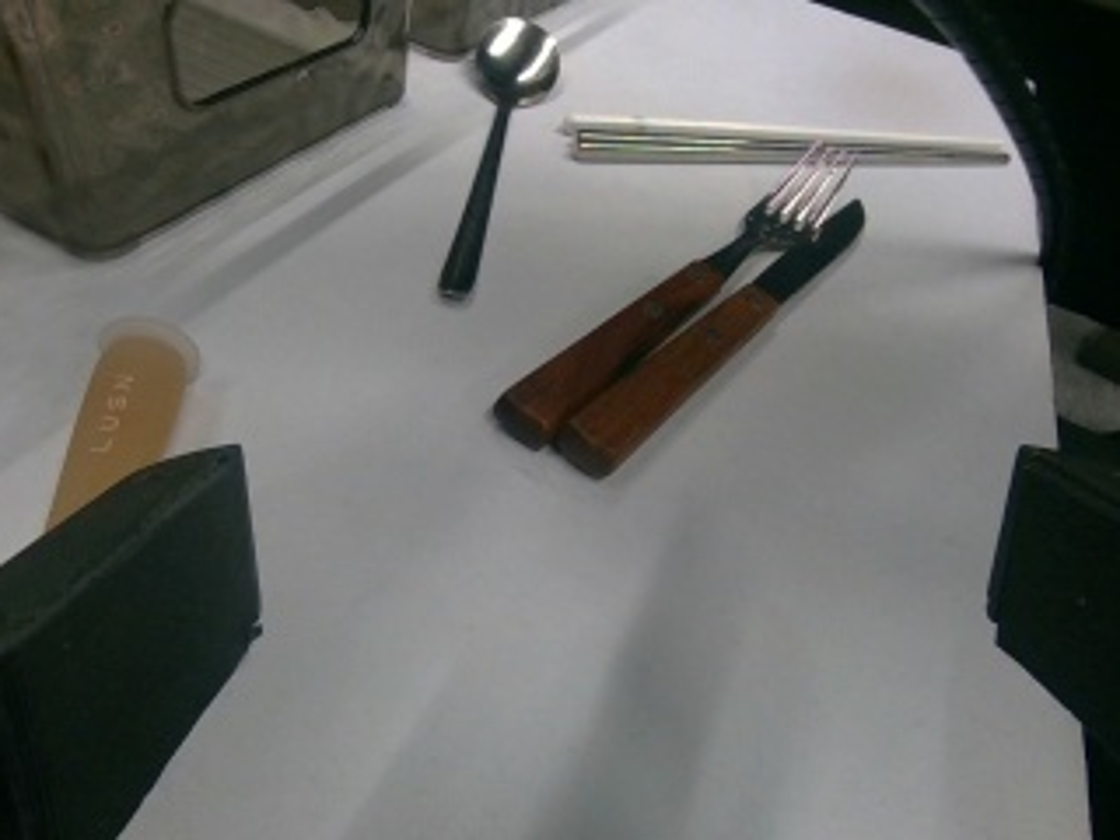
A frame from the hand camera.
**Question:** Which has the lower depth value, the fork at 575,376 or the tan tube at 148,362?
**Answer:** The tan tube

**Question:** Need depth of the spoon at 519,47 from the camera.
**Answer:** Roughly 31.6 cm

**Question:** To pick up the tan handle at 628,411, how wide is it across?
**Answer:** Roughly 1.5 cm

